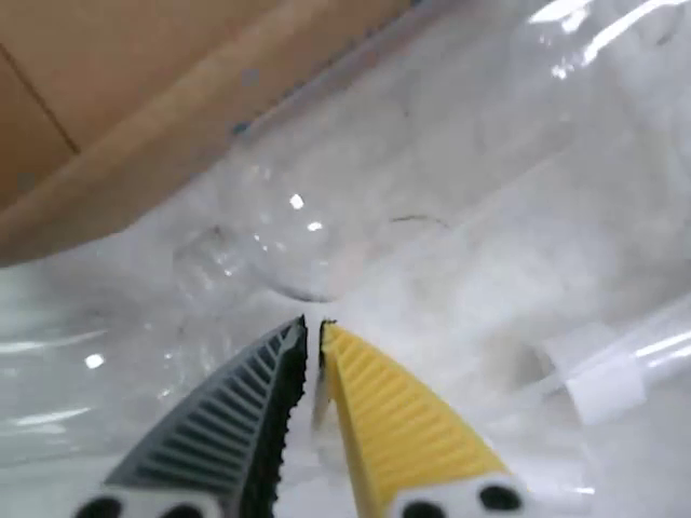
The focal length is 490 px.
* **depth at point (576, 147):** 119 mm
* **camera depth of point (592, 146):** 118 mm
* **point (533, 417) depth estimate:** 133 mm
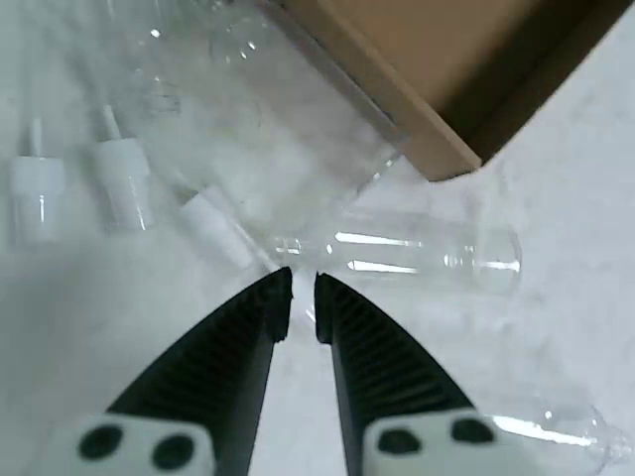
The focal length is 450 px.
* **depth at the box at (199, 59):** 243 mm
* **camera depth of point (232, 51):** 246 mm
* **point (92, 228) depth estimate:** 235 mm
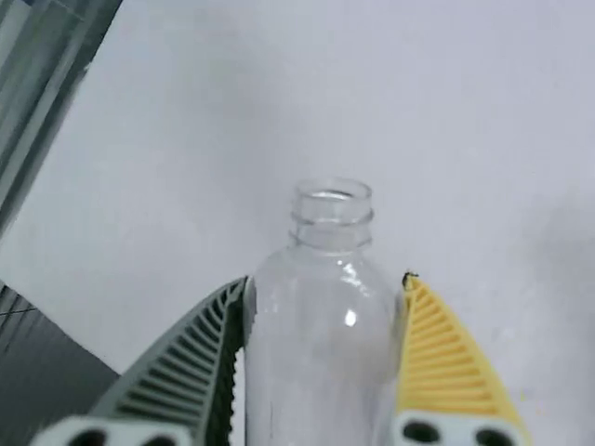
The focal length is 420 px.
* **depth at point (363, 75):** 306 mm
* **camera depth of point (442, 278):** 281 mm
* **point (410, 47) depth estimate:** 296 mm
